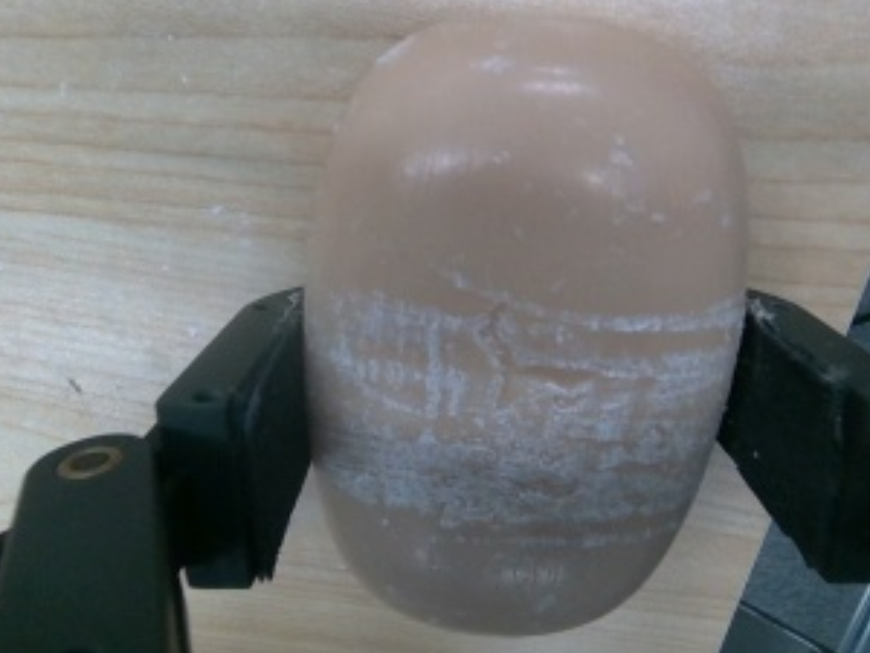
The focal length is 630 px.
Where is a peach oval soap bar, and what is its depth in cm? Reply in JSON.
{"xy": [526, 288], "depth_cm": 7.0}
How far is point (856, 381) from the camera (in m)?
0.067
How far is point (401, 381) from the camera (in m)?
0.075
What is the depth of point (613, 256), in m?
0.069
